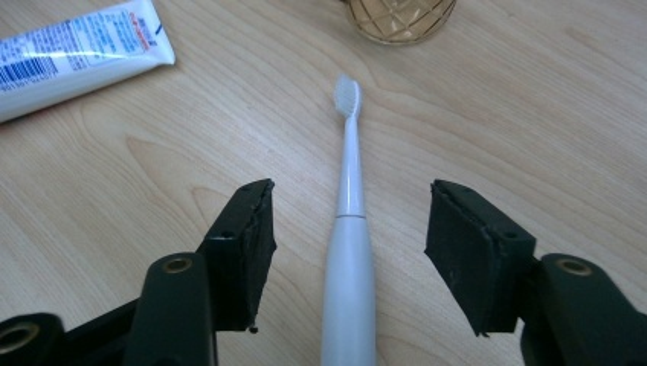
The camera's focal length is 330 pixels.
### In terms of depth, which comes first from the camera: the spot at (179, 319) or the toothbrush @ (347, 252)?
That would be the spot at (179, 319).

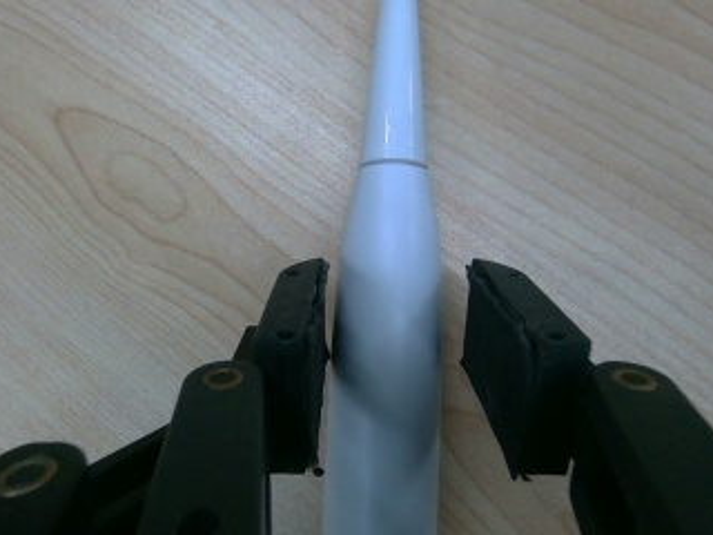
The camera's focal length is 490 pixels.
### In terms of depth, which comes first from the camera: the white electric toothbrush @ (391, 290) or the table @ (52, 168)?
That would be the white electric toothbrush.

